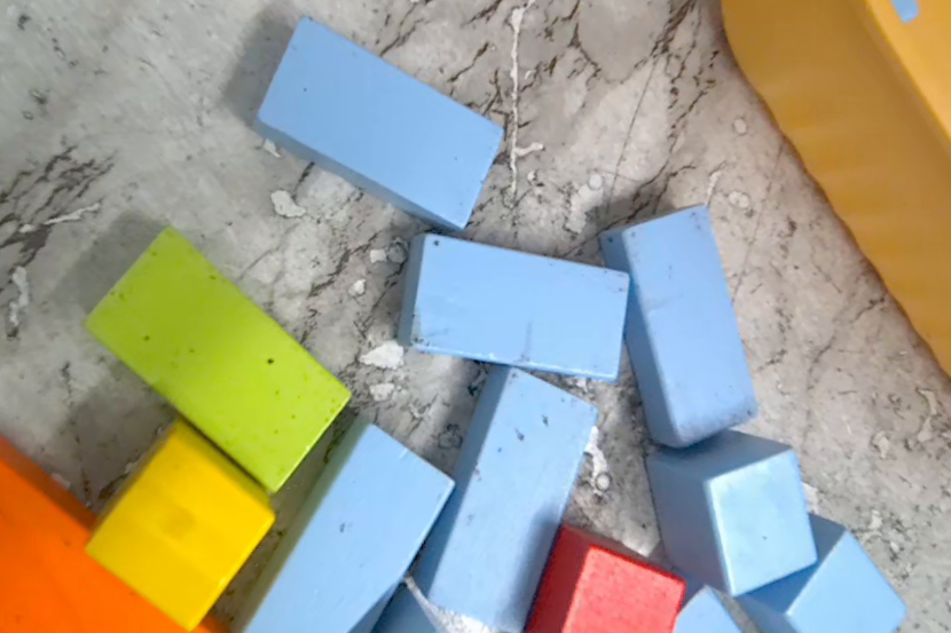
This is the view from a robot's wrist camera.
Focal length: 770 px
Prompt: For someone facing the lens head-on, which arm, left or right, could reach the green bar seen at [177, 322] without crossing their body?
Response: right

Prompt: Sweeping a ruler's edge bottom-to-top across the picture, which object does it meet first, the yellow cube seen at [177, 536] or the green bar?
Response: the yellow cube

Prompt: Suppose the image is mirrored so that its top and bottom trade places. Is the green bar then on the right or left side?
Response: left

